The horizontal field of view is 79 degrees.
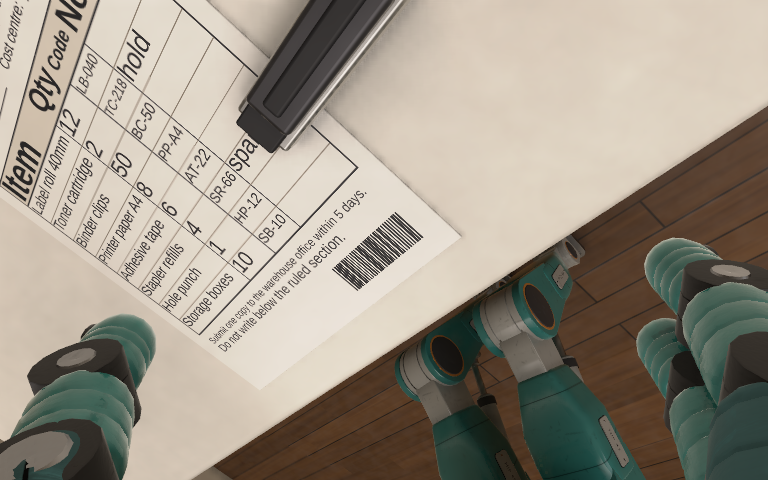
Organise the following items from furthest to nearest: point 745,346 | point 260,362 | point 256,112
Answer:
1. point 260,362
2. point 256,112
3. point 745,346

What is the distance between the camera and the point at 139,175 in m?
0.376

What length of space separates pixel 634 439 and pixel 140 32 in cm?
163.9

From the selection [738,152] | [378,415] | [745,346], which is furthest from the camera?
[378,415]

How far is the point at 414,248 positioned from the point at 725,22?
0.218 metres

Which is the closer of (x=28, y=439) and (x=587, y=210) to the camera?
(x=28, y=439)

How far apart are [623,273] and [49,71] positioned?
116.9 centimetres

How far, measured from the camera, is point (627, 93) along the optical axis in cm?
25.5

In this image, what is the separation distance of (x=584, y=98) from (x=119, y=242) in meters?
0.401

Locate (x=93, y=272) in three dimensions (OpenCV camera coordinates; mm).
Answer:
(-290, 32, 463)

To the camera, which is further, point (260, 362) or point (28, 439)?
point (260, 362)

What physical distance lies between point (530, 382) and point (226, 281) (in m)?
0.501

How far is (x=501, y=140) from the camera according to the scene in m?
0.287

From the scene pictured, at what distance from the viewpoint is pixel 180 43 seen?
305mm

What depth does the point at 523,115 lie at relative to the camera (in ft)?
0.903

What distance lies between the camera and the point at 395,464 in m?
1.835

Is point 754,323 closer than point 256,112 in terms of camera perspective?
Yes

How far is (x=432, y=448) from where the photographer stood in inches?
67.57

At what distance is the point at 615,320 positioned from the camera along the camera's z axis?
3.980 feet

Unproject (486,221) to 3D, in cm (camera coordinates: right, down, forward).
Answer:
(7.1, -1.3, 31.9)

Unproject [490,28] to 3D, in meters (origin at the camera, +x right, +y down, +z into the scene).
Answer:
(0.059, -0.116, 0.255)

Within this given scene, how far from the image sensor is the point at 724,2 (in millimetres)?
223

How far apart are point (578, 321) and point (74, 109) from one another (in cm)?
121.3
